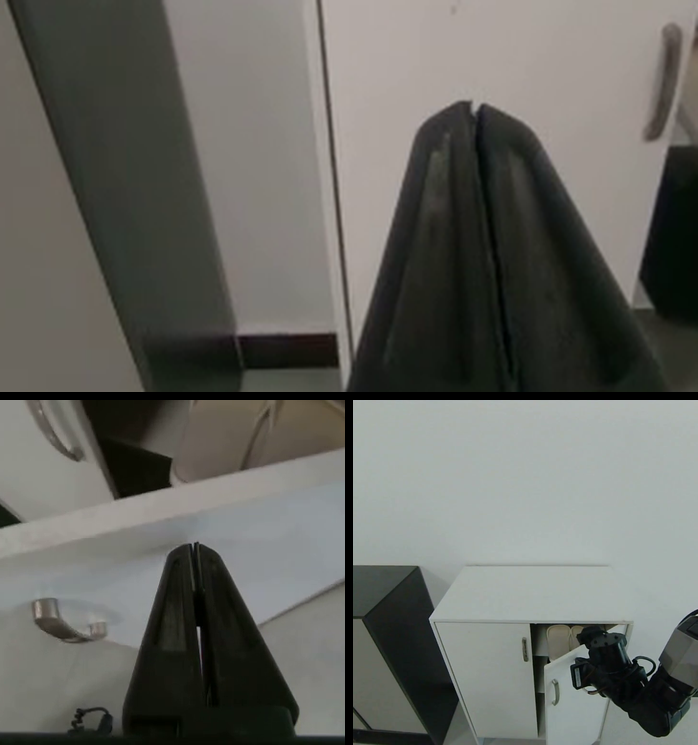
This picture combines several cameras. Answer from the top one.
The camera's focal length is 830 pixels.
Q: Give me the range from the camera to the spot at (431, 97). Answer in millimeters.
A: Approximately 565 mm.
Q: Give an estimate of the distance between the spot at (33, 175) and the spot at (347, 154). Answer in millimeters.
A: Approximately 226 mm.
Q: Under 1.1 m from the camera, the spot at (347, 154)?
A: Yes.
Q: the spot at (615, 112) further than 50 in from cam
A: No.
